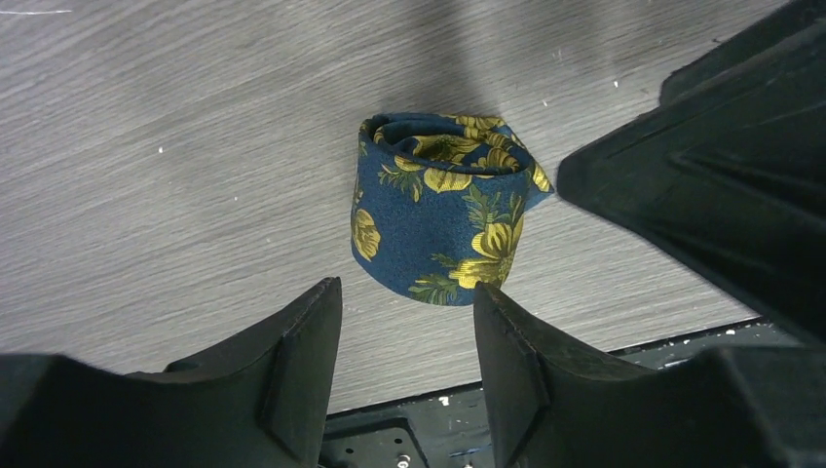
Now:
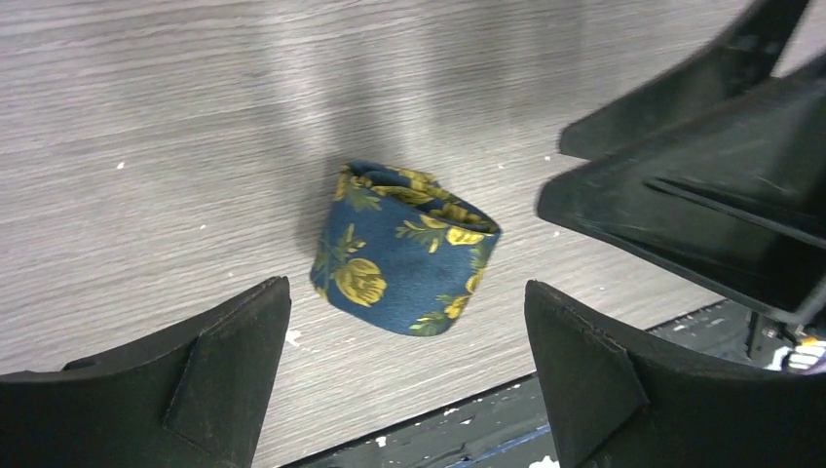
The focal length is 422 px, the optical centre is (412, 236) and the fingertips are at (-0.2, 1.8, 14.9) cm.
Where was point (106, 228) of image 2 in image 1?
[165, 204]
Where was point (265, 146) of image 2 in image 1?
[272, 116]
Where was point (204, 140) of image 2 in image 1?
[217, 119]
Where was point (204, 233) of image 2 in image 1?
[238, 204]
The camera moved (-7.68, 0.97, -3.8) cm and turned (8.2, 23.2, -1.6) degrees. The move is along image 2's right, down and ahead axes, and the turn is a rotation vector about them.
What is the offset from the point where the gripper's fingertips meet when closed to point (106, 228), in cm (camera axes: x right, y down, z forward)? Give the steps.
Match in image 1: (165, 204)
Lens distortion: small
Without the rotation = (165, 204) rotated by (-8.2, -23.2, 1.6) degrees = (-157, 252)
Disparity in x = -157 - 106 = -263 px
Pixels from centre = -157 - 412 = -569 px
Depth = (focal length * move right - pixels from centre * move ahead) / disparity = (422 * (-7.68) - (-569) * (-3.8)) / (-263) = (-3240.96 - 2162.2) / (-263) = -5403.16 / (-263) = 20.5 cm
Right of the camera: about -15.1 cm
Down from the camera: about -0.4 cm
From the fingertips = (right, down, depth) - fingertips = (-15.1, -0.4, 20.5) - (-0.2, 1.8, 14.9) = (-14.9, -2.2, 5.6) cm
Is that point where the fingertips would close? no
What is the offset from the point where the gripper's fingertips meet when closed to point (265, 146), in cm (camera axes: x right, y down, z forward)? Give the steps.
Match in image 1: (272, 116)
Lens distortion: small
Without the rotation = (272, 116) rotated by (-8.2, -23.2, 1.6) degrees = (52, 150)
Disparity in x = 52 - 265 = -213 px
Pixels from centre = 52 - 412 = -360 px
Depth = (focal length * move right - pixels from centre * move ahead) / disparity = (422 * (-7.68) - (-360) * (-3.8)) / (-213) = (-3240.96 - 1368) / (-213) = -4608.96 / (-213) = 21.6 cm
Right of the camera = (x - centre x) * depth / focal length = (265 - 412) * 21.6 / 422 = -7.5 cm
Down from the camera = (y - centre y) * depth / focal length = (146 - 236) * 21.6 / 422 = -4.6 cm
From the fingertips = (right, down, depth) - fingertips = (-7.5, -4.6, 21.6) - (-0.2, 1.8, 14.9) = (-7.3, -6.4, 6.7) cm
Is that point where the fingertips would close? no
